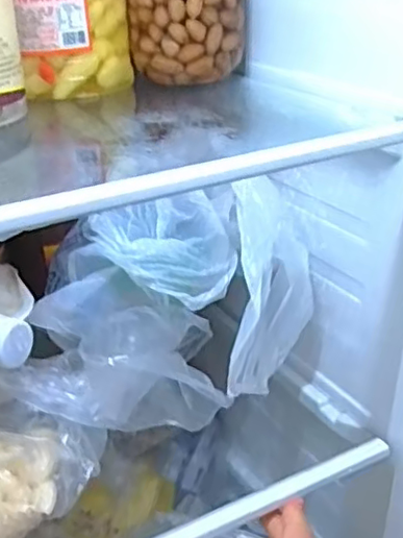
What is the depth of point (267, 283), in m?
0.416
